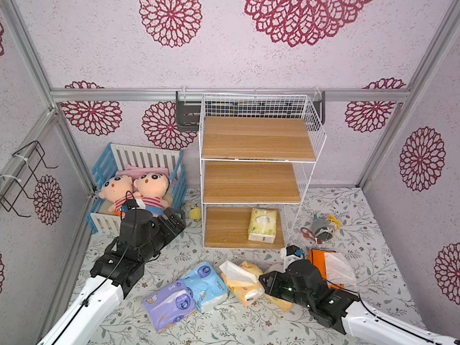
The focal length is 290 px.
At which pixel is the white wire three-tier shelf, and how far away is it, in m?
(258, 153), 0.740 m
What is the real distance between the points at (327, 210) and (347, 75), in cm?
49.5
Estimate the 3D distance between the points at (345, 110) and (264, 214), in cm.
47.0
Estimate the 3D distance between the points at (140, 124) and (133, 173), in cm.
20.1
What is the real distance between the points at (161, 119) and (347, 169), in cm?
80.7
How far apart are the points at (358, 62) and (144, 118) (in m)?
0.730
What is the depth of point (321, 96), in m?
0.936
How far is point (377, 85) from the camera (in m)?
0.954
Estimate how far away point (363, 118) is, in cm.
105.1
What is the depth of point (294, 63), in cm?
89.6
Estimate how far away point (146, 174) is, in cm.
103.6
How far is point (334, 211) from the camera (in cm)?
115.8
